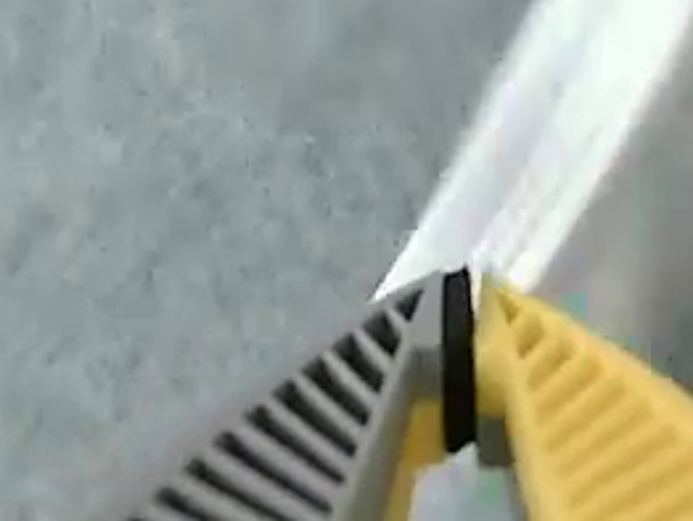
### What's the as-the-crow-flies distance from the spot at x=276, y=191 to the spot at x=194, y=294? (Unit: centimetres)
My estimate is 3.5 centimetres.

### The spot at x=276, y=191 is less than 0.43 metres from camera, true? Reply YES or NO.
YES

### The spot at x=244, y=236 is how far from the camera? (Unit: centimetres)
Its depth is about 34.2 centimetres.

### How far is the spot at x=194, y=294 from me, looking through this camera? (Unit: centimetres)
Roughly 34.2 centimetres.

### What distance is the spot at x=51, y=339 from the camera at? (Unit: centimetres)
About 35.1 centimetres from the camera.

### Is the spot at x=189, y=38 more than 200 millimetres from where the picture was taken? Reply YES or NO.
YES

